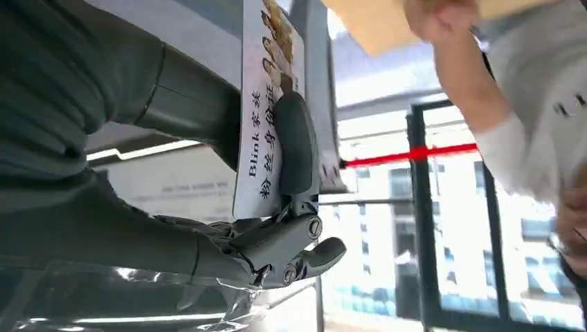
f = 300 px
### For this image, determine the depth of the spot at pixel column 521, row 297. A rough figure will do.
Somewhere near 286 centimetres.

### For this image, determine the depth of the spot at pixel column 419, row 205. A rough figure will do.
Somewhere near 332 centimetres.

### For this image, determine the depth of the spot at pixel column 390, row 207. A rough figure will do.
Somewhere near 353 centimetres.

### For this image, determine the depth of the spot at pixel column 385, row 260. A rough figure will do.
Somewhere near 351 centimetres.

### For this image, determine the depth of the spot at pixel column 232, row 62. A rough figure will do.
Somewhere near 221 centimetres.

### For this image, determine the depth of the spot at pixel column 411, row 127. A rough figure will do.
Somewhere near 351 centimetres.

